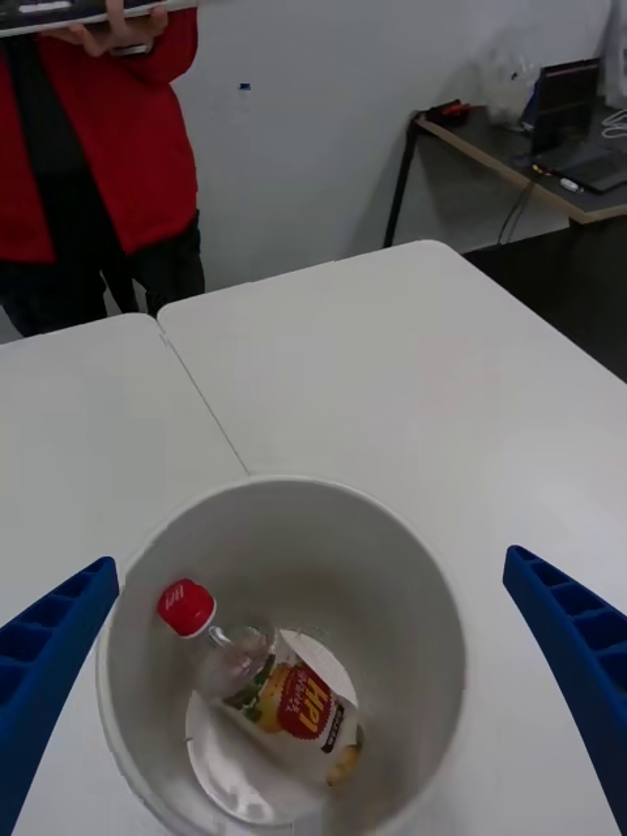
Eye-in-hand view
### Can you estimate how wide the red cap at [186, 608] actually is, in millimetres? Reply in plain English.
The real-world width of the red cap at [186, 608] is close to 35 mm.

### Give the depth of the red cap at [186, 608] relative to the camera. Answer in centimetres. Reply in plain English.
The camera is separated from the red cap at [186, 608] by 32.9 cm.

